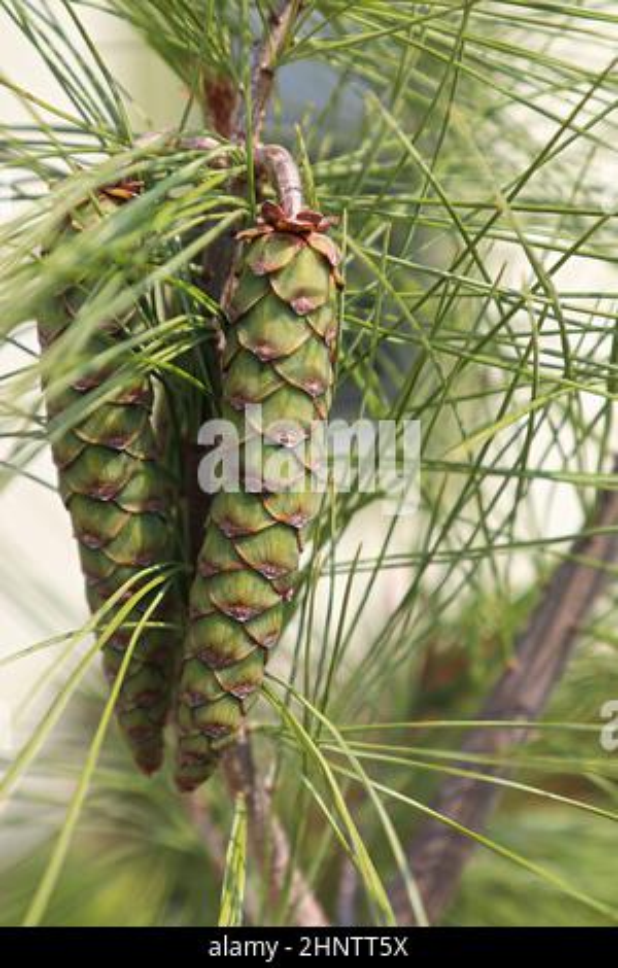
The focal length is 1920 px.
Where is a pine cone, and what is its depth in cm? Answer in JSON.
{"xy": [268, 497], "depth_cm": 40.1}
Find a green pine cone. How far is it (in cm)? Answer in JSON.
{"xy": [114, 503], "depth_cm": 41.2}
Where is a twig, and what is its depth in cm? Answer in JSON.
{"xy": [270, 839], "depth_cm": 48.8}
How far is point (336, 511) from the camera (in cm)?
47.3
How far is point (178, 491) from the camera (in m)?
0.441
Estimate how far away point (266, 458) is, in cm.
39.6
